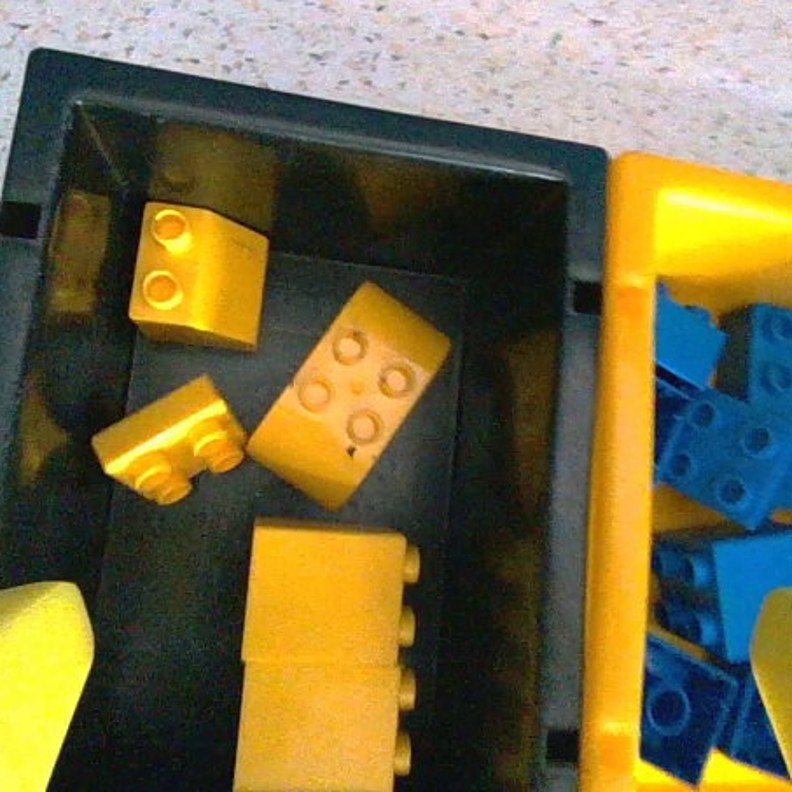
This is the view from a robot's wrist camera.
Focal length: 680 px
Q1. Drag the yellow bin @ column 733, row 240 horizontally toward the nearest side edge of the frame. Which of its sides is at the back, right or left?
A1. left

Q2. Sliding the camera sideways to get the yellow bin @ column 733, row 240 out of the shot quickest, which way should it move, left or right?
A2. left

